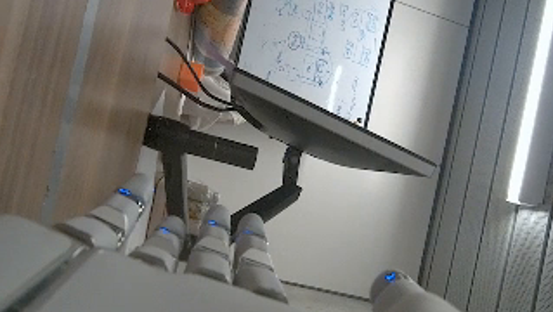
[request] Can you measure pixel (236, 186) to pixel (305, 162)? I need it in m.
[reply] That's roughly 0.45 m.
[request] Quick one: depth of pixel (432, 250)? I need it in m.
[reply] Depth: 2.32 m.
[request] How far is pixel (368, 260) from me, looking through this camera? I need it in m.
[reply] It's 2.39 m away.
